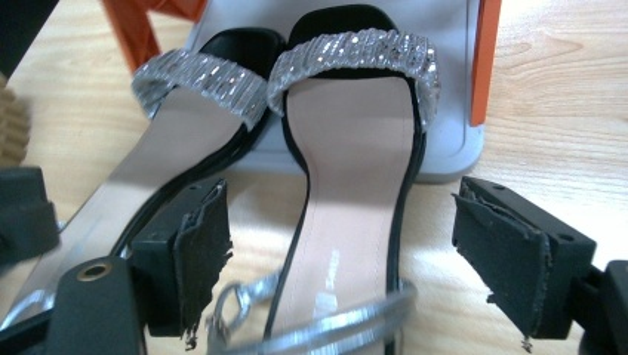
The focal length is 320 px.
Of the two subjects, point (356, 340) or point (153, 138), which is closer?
point (356, 340)

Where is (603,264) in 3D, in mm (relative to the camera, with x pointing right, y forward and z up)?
(132, 145, -40)

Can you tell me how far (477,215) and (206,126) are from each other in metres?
0.183

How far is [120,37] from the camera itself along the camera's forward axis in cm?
22.7

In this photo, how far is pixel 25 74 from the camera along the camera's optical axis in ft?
1.266

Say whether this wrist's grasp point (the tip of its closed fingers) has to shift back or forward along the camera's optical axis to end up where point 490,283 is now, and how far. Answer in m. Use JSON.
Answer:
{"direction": "back", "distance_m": 0.032}

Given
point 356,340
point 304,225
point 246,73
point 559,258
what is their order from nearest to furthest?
1. point 559,258
2. point 356,340
3. point 304,225
4. point 246,73

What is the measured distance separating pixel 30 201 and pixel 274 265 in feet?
0.397

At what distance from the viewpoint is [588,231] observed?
0.152 metres

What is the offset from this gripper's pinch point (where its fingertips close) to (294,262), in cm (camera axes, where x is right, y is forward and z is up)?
(-1.7, 3.0, -3.1)

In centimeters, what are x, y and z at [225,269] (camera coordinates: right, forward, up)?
(-5.6, 20.5, -5.9)

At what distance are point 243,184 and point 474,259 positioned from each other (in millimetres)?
167

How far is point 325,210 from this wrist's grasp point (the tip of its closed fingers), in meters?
0.042

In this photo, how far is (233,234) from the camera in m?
0.213

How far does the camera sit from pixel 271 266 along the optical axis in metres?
0.196

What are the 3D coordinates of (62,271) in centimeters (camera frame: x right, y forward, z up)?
(-13.9, 17.7, -5.3)

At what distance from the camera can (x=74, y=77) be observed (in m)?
0.348

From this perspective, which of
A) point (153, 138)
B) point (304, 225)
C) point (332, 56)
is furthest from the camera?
point (153, 138)

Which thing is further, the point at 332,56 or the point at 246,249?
the point at 246,249

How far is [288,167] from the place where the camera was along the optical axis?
20.9cm

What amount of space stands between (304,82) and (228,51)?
7.6 cm

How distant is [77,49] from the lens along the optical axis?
36.9cm

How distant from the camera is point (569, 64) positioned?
18.5 cm

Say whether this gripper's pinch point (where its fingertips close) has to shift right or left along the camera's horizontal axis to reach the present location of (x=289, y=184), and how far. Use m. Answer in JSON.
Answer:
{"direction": "left", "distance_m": 0.024}

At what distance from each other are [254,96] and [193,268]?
0.146 metres

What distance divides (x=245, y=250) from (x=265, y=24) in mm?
185
